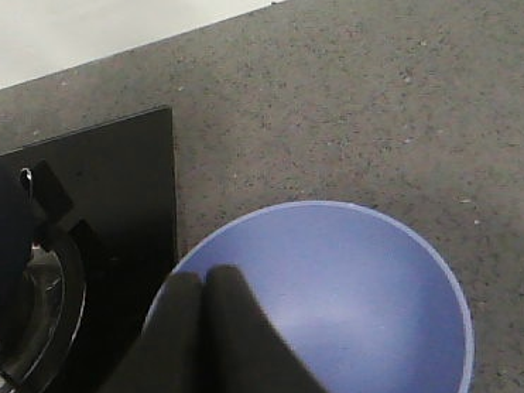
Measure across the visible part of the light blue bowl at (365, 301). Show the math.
True size ≈ 13.6 cm
Edges: (249, 213), (466, 391)
Size in the image = √((466 − 249)² + (391 − 213)²) = 281 px
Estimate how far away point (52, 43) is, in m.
0.634
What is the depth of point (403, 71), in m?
0.513
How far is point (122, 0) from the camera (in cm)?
61.4
